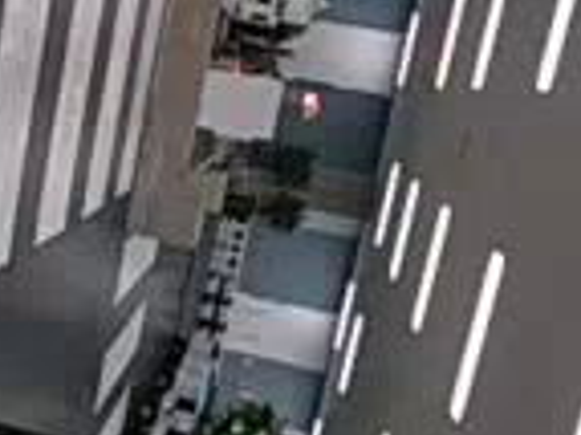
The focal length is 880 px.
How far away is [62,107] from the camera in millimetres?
4121

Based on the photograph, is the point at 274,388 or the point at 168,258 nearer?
the point at 168,258

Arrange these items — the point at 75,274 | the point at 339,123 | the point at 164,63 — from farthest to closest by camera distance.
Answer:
the point at 339,123 > the point at 164,63 > the point at 75,274

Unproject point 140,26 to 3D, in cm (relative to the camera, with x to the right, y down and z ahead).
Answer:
(-96.1, -122.1, 556.1)

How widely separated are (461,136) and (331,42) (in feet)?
20.752

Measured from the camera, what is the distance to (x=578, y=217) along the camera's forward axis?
528.3 centimetres

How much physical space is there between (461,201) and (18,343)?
16.844 ft

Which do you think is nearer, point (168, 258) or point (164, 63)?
point (164, 63)

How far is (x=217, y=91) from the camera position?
29.005ft

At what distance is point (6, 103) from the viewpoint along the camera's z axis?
129.74 inches

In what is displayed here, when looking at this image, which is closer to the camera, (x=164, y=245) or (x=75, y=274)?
(x=75, y=274)

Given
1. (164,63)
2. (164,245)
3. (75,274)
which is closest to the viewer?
(75,274)

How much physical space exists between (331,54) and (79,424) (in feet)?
32.040

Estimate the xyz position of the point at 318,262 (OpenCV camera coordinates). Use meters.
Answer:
(0.388, 0.747, 15.300)

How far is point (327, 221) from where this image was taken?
601.31 inches

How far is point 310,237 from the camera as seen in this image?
15315 mm

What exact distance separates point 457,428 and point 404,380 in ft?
7.451

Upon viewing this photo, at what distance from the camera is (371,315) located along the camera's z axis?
12116 millimetres

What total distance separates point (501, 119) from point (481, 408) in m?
2.473

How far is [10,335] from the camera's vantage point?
405.6 cm

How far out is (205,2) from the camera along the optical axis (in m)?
7.462

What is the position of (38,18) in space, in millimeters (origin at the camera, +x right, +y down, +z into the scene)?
(-1028, -823, 3495)

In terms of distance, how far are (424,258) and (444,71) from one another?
2.518m
